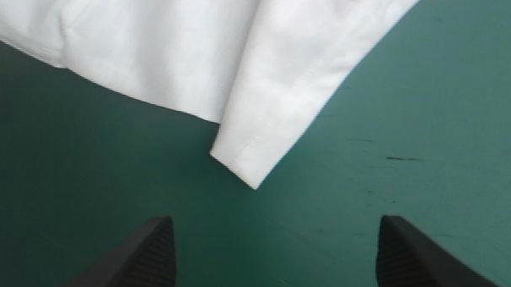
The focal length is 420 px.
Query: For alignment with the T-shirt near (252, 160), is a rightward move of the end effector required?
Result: No
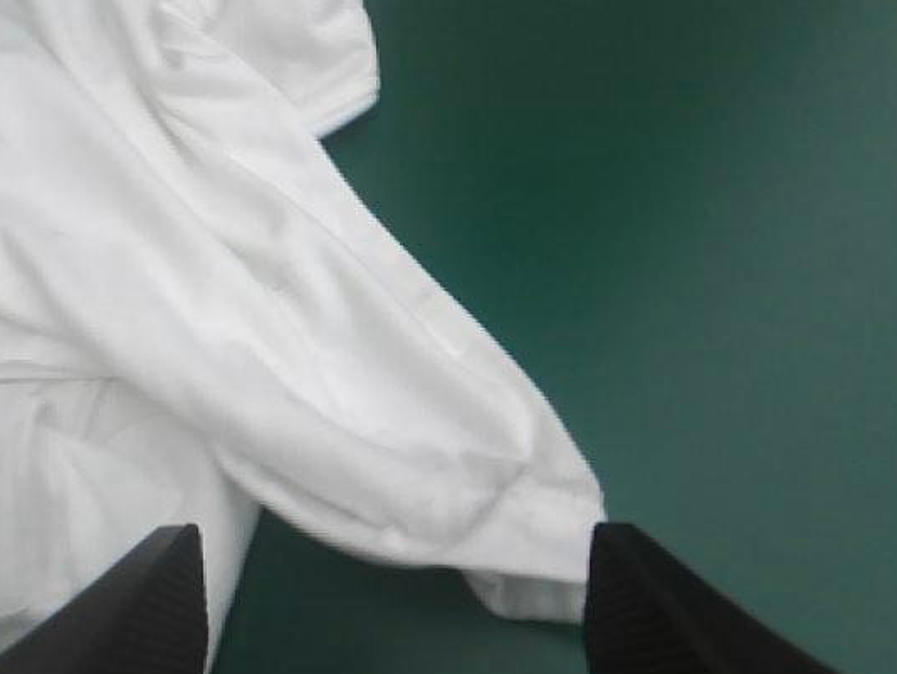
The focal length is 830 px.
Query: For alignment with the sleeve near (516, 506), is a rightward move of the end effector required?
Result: Yes
